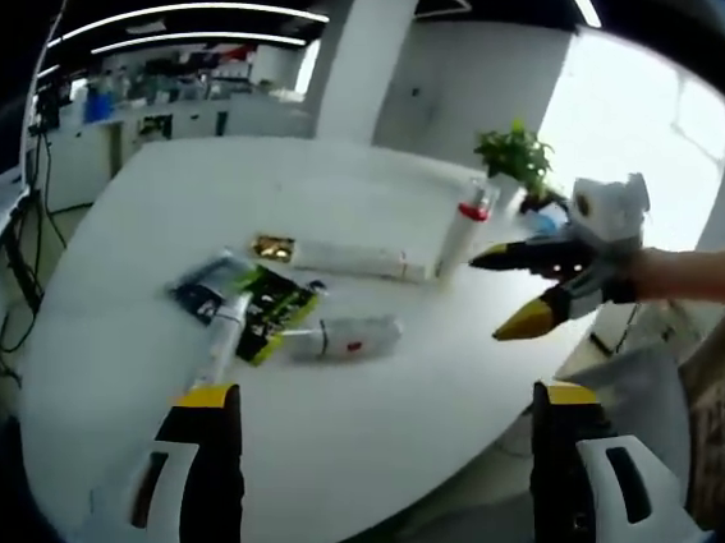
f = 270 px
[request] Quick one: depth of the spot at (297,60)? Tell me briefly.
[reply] Maybe 4.22 m.
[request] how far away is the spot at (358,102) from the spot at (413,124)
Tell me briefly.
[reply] Somewhere around 0.76 m.
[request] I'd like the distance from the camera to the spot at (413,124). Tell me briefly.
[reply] That's 2.88 m.
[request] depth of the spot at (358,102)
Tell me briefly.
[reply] Roughly 2.49 m.
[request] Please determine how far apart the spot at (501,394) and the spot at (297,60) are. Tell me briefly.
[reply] 6.17 m
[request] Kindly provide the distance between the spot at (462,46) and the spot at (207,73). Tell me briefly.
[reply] About 4.07 m.
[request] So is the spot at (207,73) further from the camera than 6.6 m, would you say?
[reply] no
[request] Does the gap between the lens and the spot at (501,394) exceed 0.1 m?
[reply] yes
